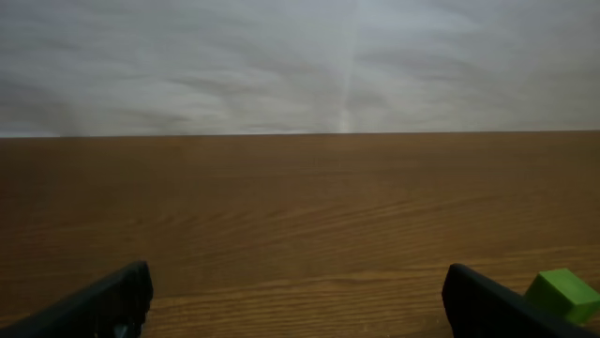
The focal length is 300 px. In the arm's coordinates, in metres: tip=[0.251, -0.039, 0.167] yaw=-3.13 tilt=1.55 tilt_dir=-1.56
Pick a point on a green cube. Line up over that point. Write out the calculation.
Green cube: pixel (564, 293)
Going straight down, the gripper lands: below the picture
Gap right in the picture ≈ 0.187 m
Gap up in the picture ≈ 0.087 m
Picture right, in the arm's axes = (cos(yaw), sin(yaw)) = (cos(-3.13), sin(-3.13)) = (-1.000, -0.012)
Picture up, in the arm's axes = (-sin(yaw), cos(yaw)) = (0.012, -1.000)
Move = gap right × picture right + gap up × picture up = 0.187 × (-1.000, -0.012) + 0.087 × (0.012, -1.000) = (-0.186, -0.089) m
New position = tip + move = (0.251, -0.039) + (-0.186, -0.089) = (0.065, -0.128) m
Length of the move = √((-0.186)² + (-0.089)²) = 0.206 m
Already lined up (within 0.02 m)? 0.206 ≥ 0.02, so no
